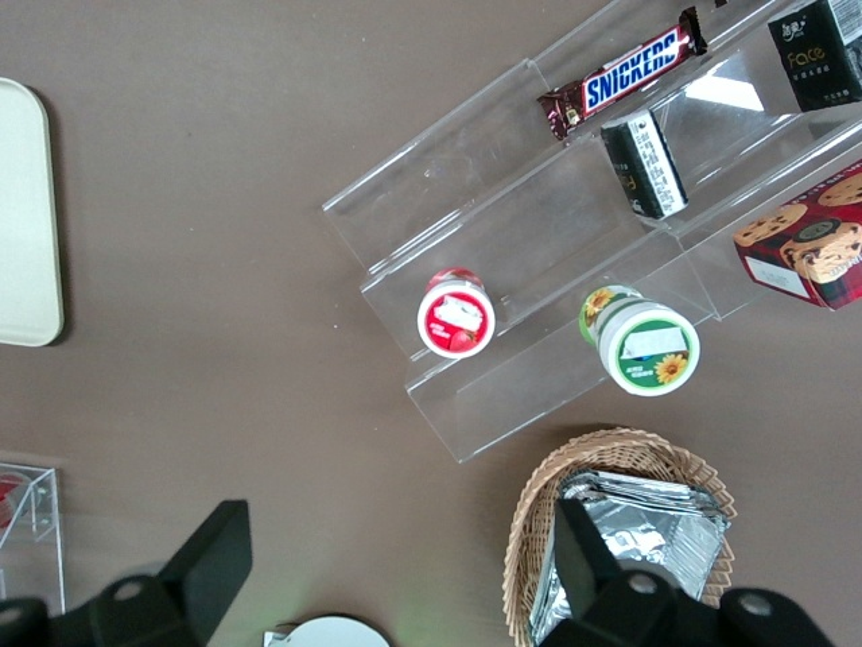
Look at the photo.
Q1. How far away is the red-lidded gum bottle from the hand's fingertips in mm? Number only.
A1. 222

Q2. How far is it, along the gripper's heading, from the fingertips to the green gum in mm? Number only.
A2. 154

Q3. how far sideways is the green gum from the tool tip
I need it in mm. Number only. Use signs: + is right.
A3. 131

